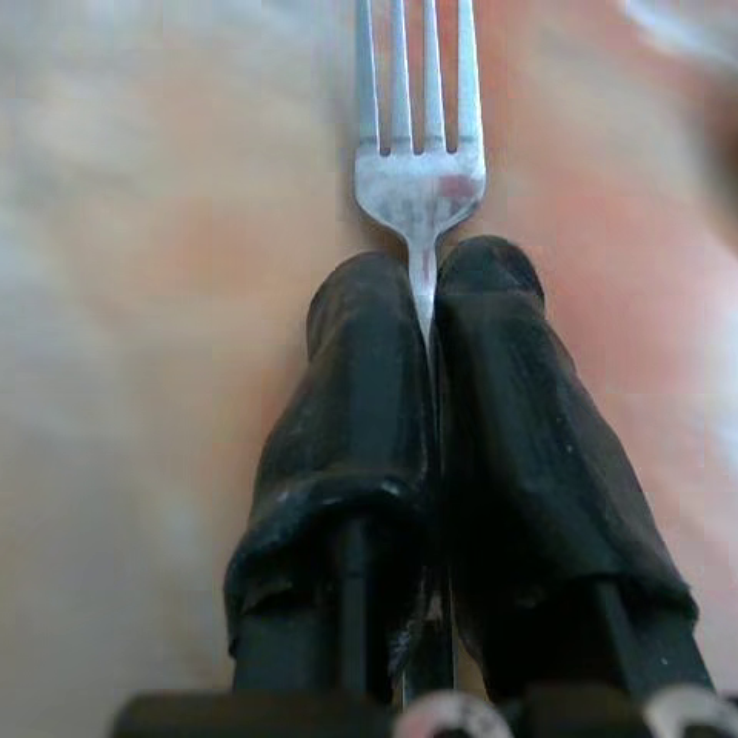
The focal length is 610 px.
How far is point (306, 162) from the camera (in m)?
0.11
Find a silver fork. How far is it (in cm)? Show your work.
Location: (425, 192)
Endpoints: (355, 175), (485, 175)
Span in pixels = 485 - 355 = 130 px
Actual span ≈ 2.3 cm
Distance from the camera = focal length * actual span / span in pixels = 610 * 2.3 / 130 = 10.8 cm
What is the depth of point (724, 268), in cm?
10.5
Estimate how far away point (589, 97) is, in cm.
11.8
